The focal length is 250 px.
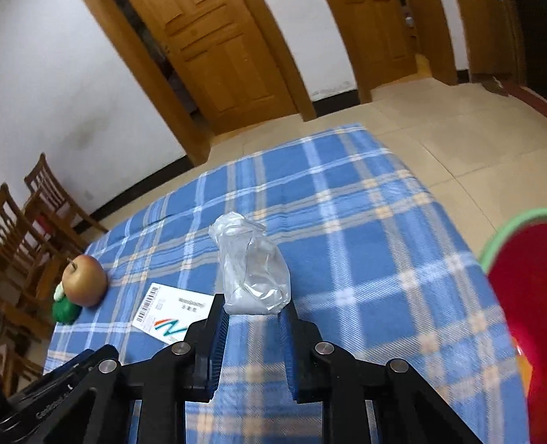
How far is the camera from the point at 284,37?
4.020ft

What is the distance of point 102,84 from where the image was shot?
1.227m

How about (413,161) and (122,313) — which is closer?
(122,313)

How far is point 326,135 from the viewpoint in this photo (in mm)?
301

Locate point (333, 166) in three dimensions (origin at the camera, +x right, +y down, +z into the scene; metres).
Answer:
(0.065, -0.060, 0.257)

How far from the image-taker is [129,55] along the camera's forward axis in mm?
1141

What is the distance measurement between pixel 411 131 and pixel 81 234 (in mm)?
2952

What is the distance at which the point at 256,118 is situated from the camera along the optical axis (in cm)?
190.5

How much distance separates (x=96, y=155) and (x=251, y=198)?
2.025 meters

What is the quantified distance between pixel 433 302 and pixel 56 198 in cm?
226.6

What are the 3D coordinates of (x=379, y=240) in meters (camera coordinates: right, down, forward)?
(0.082, 0.013, 0.178)

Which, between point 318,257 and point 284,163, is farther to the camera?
point 284,163

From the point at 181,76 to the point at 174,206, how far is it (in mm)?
1917

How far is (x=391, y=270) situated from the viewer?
15.8cm

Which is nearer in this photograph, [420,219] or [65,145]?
[420,219]

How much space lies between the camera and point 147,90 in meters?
1.355

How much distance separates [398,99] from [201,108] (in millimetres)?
1592

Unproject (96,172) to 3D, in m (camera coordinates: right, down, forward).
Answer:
(-1.512, -0.464, 1.705)

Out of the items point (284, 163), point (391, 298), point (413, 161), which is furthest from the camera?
point (413, 161)

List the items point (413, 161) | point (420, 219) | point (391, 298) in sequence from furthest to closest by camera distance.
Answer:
point (413, 161) → point (420, 219) → point (391, 298)

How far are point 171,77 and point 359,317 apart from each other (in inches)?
96.66

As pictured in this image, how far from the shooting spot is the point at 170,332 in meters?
0.166

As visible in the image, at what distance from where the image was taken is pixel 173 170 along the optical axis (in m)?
1.821
